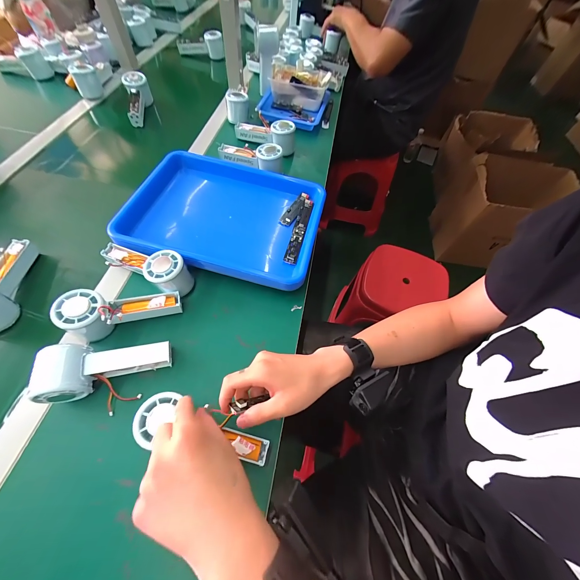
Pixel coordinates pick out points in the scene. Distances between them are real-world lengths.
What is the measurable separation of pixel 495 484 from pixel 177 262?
0.451 m

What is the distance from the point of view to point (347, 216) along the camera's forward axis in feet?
4.669

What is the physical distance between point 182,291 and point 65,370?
0.556 feet

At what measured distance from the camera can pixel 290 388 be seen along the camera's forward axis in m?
0.290

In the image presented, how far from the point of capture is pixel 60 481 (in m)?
0.299

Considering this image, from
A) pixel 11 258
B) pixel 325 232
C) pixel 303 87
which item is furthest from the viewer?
pixel 325 232

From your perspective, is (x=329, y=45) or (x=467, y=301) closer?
(x=467, y=301)

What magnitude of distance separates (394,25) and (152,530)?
1.150 m

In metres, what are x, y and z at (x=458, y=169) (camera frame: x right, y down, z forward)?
(0.918, -0.654, 1.398)

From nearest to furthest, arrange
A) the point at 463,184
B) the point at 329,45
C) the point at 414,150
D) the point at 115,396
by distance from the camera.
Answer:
the point at 115,396 → the point at 329,45 → the point at 463,184 → the point at 414,150

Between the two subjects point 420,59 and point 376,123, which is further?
point 376,123

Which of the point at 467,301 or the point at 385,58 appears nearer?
the point at 467,301

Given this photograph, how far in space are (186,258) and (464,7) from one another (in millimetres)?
1007

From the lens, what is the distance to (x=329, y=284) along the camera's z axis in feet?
5.727

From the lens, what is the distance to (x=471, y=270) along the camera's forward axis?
1.584m

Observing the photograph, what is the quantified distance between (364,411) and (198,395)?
0.738ft

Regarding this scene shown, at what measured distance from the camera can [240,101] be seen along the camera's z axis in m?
0.664

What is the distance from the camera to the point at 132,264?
41.0 centimetres

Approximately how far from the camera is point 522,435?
0.797 feet

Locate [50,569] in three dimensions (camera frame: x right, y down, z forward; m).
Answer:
(-0.246, 0.287, 0.264)

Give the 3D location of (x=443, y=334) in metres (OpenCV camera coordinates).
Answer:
(0.226, 0.066, 0.379)

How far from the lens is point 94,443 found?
1.041 feet

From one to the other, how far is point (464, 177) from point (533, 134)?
67.0cm
